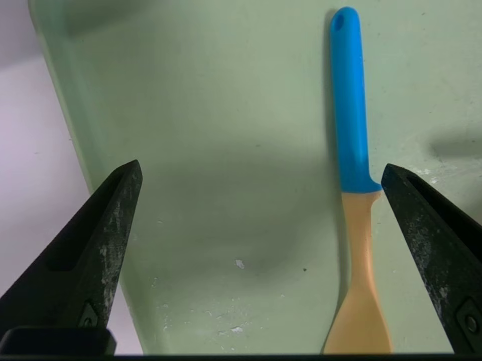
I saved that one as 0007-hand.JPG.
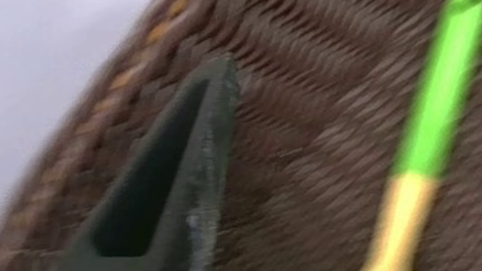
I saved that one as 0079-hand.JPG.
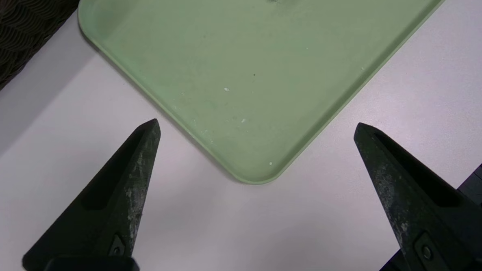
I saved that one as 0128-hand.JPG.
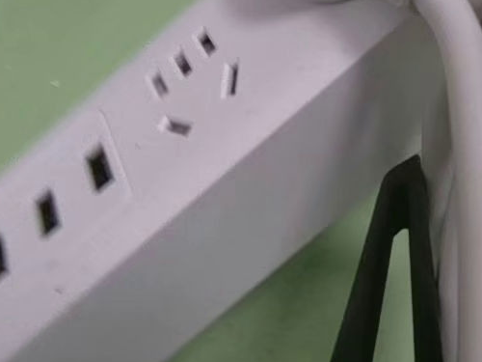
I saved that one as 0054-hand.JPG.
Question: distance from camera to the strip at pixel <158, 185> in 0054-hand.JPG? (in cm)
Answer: 16.2

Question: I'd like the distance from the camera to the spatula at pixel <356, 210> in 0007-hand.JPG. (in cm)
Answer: 14.3

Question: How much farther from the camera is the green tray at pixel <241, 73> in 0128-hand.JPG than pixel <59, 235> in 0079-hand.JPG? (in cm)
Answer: 3.9

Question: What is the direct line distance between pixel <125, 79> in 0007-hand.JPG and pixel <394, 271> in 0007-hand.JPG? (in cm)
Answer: 15.9

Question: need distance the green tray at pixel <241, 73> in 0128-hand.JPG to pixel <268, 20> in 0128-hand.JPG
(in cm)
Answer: 6.0

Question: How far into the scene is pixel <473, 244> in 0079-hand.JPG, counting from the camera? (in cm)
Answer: 22.1

